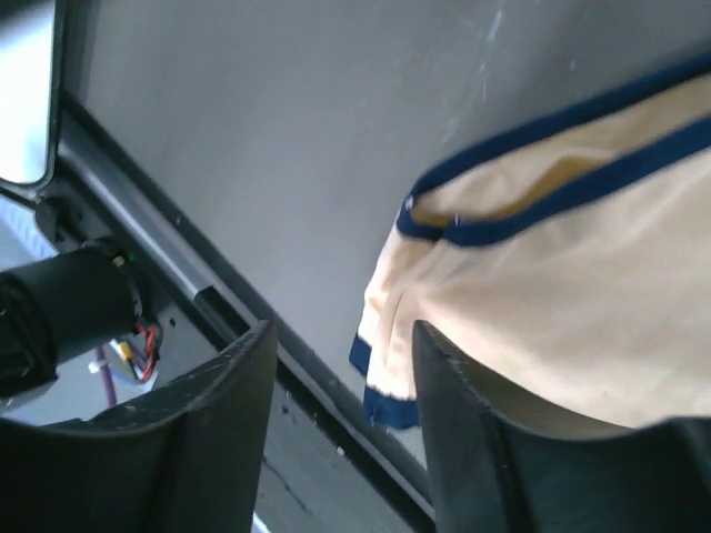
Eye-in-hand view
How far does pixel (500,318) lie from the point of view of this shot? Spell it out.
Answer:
Fifteen centimetres
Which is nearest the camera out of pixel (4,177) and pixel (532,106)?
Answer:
Pixel (532,106)
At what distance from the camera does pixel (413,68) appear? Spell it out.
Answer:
Sixteen centimetres
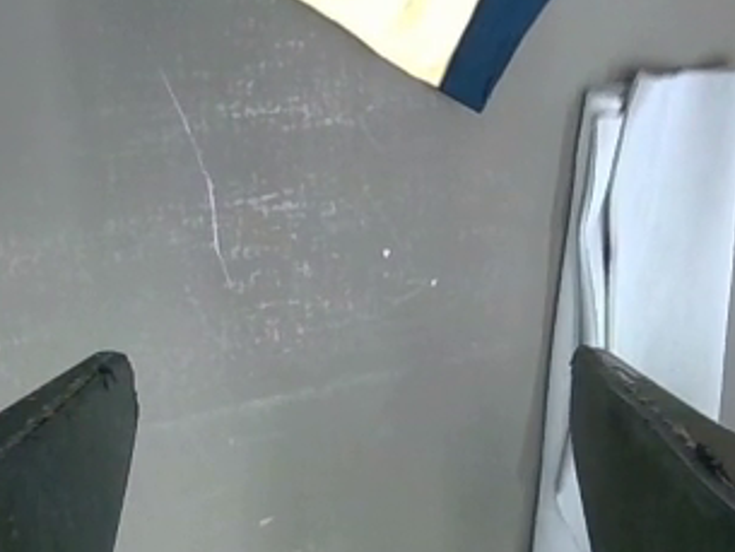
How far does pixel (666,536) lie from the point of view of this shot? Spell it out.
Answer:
Ten centimetres
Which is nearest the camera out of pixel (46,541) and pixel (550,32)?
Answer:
Pixel (46,541)
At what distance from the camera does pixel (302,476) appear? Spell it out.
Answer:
Thirty centimetres
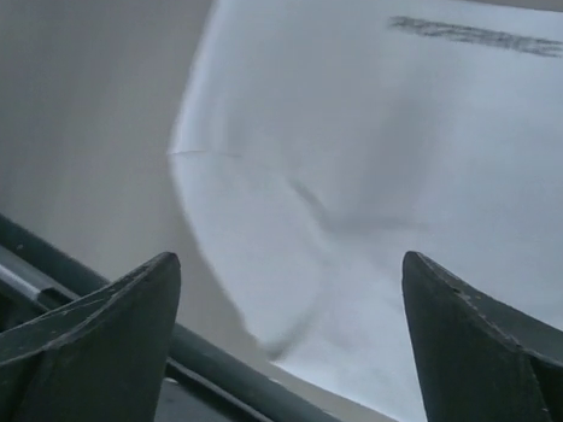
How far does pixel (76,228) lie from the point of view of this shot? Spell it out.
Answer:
Thirty-four centimetres
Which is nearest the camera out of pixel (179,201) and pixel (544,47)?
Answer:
Pixel (544,47)
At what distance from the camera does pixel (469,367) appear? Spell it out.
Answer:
Nine centimetres
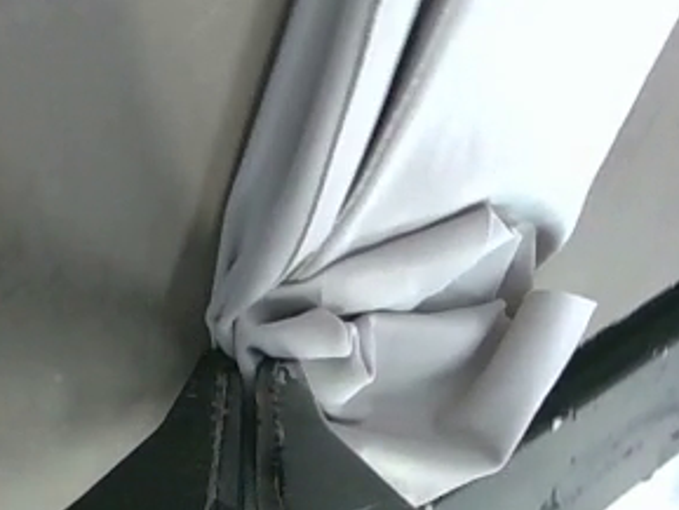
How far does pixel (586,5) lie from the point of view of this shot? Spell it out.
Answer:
Fifteen centimetres
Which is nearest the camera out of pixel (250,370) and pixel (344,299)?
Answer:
Pixel (250,370)
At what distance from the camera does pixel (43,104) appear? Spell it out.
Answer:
Ten centimetres
